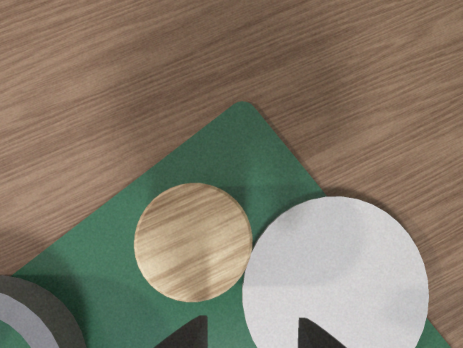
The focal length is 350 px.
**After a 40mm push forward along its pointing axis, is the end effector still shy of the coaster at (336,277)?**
yes

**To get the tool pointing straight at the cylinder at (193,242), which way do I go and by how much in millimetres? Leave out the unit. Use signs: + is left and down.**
[+26, -28]

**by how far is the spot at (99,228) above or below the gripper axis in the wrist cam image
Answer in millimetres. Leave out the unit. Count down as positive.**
-25

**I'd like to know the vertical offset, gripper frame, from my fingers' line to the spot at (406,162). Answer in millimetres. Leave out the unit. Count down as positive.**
-57

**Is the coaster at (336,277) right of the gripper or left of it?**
right

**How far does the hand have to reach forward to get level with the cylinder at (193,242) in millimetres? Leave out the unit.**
21

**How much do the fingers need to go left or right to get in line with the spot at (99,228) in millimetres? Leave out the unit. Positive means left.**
+80

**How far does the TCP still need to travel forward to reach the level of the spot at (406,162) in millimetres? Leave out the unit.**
80

